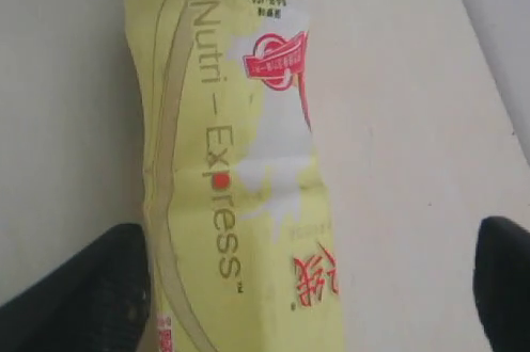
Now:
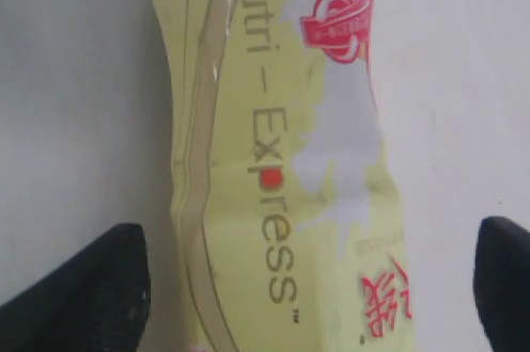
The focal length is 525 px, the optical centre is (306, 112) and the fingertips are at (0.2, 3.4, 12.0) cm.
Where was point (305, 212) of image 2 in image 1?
[247, 206]
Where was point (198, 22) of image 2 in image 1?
[162, 60]
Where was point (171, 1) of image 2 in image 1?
[142, 43]
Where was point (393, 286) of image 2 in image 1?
[321, 266]
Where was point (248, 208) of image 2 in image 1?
[202, 204]
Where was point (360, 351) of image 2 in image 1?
[291, 315]
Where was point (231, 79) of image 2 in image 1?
[189, 104]
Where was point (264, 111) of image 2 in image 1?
[215, 128]
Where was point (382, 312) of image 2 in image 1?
[310, 286]
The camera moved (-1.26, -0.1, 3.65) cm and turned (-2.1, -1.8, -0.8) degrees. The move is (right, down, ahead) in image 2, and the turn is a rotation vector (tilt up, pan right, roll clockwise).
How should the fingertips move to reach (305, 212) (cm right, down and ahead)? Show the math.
Same point in image 1: (247, 206)
Lens distortion: small
Corrected for the turn = (247, 206) rotated by (2.1, 1.8, 0.8) degrees = (263, 185)
Parallax in x = 263 - 305 = -42 px
Pixels from centre = 263 - 306 = -43 px
Depth = (focal length * move right - pixels from centre * move ahead) / parallax = (525 * (-1.26) - (-43) * 3.65) / (-42) = (-661.5 - (-156.95)) / (-42) = -504.55 / (-42) = 12.0 cm
Right of the camera = (x - centre x) * depth / focal length = (305 - 306) * 12.0 / 525 = 0.0 cm
Down from the camera = (y - centre y) * depth / focal length = (212 - 112) * 12.0 / 525 = 2.3 cm
From the fingertips = (right, down, depth) - fingertips = (0.0, 2.3, 12.0) - (0.2, 3.4, 12.0) = (-0.2, -1.1, 0.0) cm
If I closed now, would that point be between the fingertips? maybe
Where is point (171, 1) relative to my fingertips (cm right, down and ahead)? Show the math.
Same point in image 1: (142, 43)
Lens distortion: small
Corrected for the turn = (142, 43) rotated by (2.1, 1.8, 0.8) degrees = (160, 22)
Parallax in y = 22 - 1 = 21 px
Pixels from centre = 22 - 112 = -90 px
Depth = (focal length * move down - pixels from centre * move ahead) / parallax = (525 * (-0.1) - (-90) * 3.65) / 21 = (-52.5 - (-328.5)) / 21 = 276 / 21 = 13.1 cm
Right of the camera = (x - centre x) * depth / focal length = (171 - 306) * 13.1 / 525 = -3.4 cm
Down from the camera = (y - centre y) * depth / focal length = (1 - 112) * 13.1 / 525 = -2.8 cm
From the fingertips = (right, down, depth) - fingertips = (-3.4, -2.8, 13.1) - (0.2, 3.4, 12.0) = (-3.6, -6.2, 1.1) cm
If I closed now, would that point be between the fingertips? no
